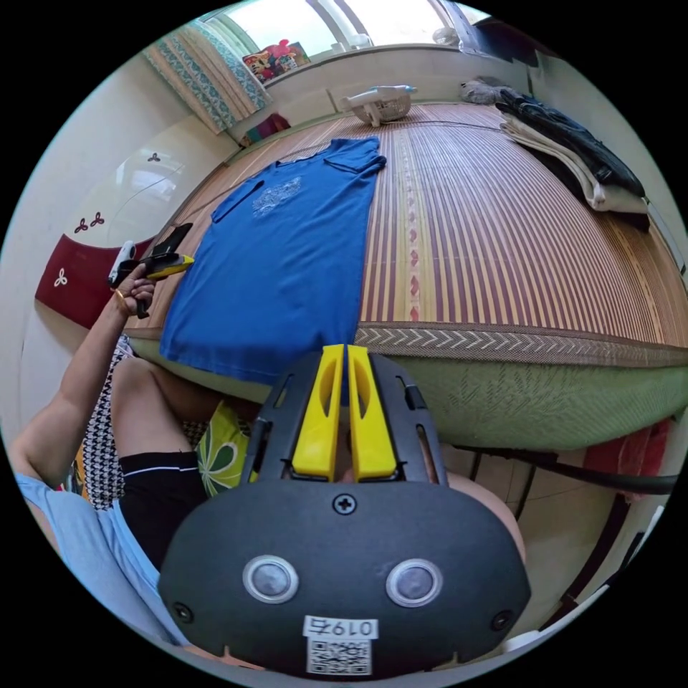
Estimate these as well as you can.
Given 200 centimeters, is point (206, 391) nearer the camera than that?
yes
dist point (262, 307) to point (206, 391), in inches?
roughly 23.1 inches
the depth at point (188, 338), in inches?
roughly 17.5 inches
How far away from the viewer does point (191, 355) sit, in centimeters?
roughly 43.9 centimeters
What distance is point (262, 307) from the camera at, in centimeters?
roughly 35.4 centimeters
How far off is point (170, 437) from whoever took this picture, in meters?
roughly 0.483 meters
